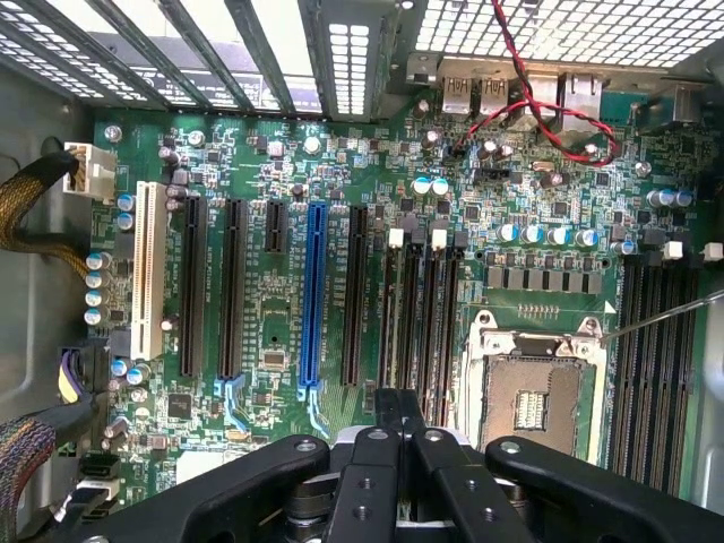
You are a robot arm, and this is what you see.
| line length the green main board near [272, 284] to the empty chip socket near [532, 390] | 5.7 inches |
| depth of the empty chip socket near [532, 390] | 9.0 inches |
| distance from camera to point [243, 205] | 8.6 inches |
